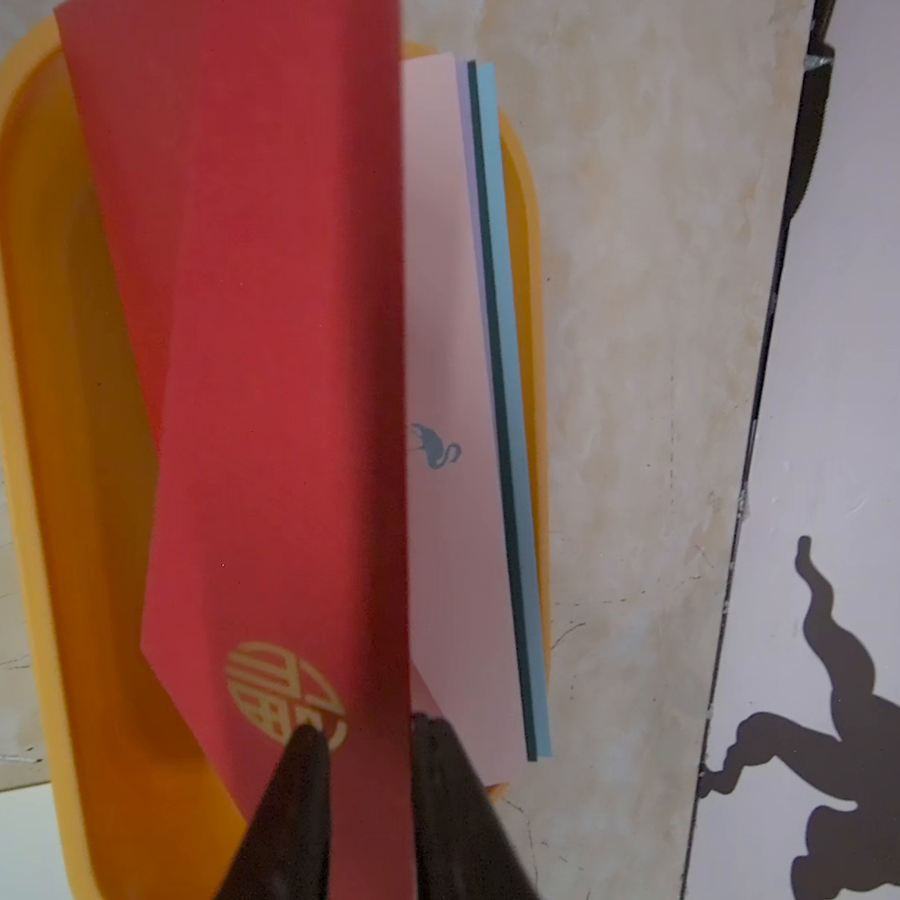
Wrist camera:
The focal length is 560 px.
**Question:** If I tell someone standing where the camera is to look left of the red envelope near <264, 342> to find the pink envelope near <447, 469>, is that correct advice?
**Answer:** no

**Question:** Which side of the pink envelope near <447, 469>, left or right from the camera's view, is farther from the red envelope near <264, 342> for a hand to reach in?
**Answer:** right

